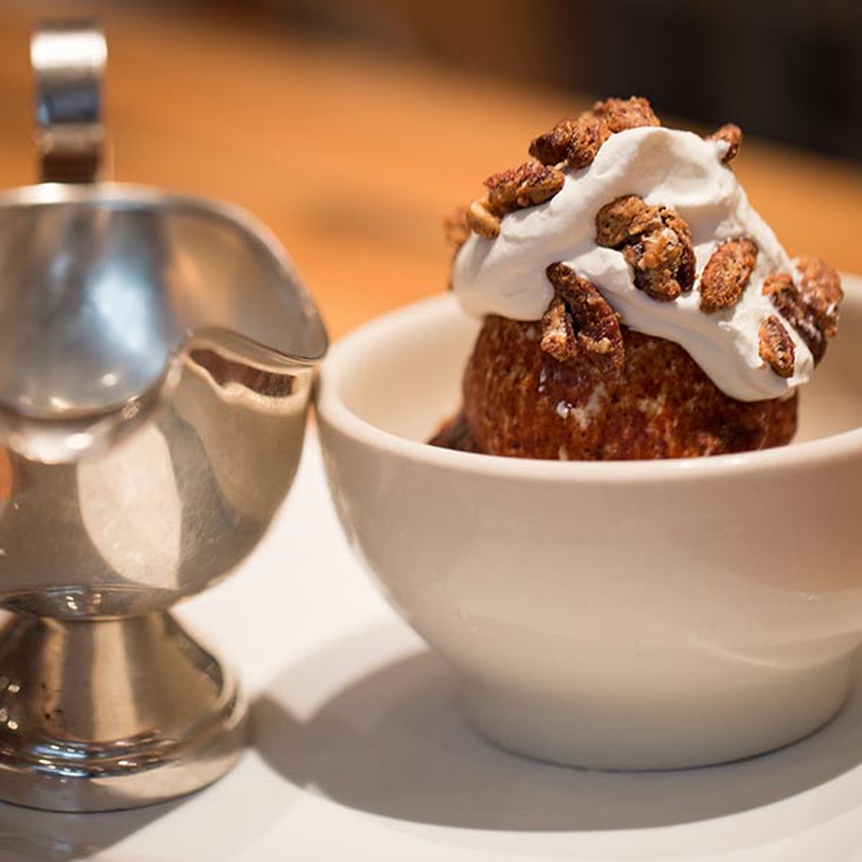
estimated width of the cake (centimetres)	7.2
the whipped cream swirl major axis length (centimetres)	6.7
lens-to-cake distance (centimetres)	45.6
